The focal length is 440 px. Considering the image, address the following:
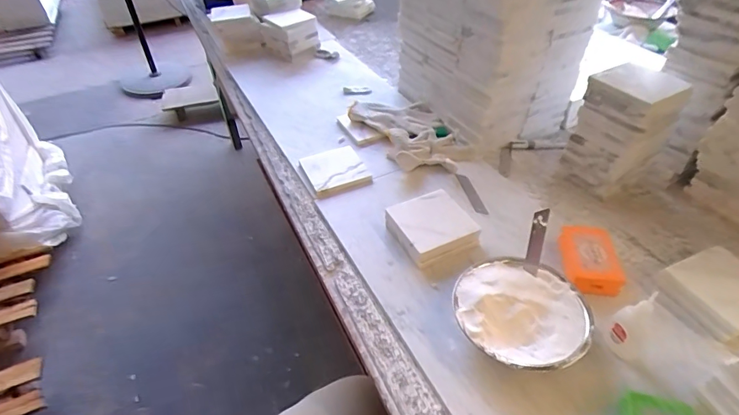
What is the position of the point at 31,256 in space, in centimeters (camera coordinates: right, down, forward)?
(-124.2, 18.0, 162.0)

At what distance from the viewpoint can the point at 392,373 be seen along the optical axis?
50.8 cm

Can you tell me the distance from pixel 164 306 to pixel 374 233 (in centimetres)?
128.3

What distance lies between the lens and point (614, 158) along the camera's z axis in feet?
2.20

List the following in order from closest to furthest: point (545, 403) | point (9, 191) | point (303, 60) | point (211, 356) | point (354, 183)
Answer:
point (545, 403) → point (354, 183) → point (303, 60) → point (211, 356) → point (9, 191)

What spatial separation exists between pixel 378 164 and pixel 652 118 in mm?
419

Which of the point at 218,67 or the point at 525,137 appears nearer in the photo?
the point at 525,137

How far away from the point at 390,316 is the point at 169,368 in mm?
1173

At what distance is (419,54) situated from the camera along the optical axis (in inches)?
35.78

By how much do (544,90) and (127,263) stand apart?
1697mm

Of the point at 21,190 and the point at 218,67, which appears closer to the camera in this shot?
the point at 218,67

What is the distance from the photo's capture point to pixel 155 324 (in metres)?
1.57

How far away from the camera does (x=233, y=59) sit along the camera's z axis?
1.22 m

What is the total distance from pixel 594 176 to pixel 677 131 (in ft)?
0.58

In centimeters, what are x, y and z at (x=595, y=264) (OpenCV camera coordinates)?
(29.1, 7.3, 56.6)

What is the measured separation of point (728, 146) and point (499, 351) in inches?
17.76

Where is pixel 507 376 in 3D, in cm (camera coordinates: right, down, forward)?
(15.3, 18.7, 48.9)

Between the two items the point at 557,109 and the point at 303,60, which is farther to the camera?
the point at 303,60

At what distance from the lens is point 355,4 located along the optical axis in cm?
134.9

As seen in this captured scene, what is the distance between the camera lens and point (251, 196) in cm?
193.1

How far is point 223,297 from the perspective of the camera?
1619 mm

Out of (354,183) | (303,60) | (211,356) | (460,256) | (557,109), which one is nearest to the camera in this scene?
(460,256)

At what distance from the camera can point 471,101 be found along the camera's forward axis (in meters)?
0.81
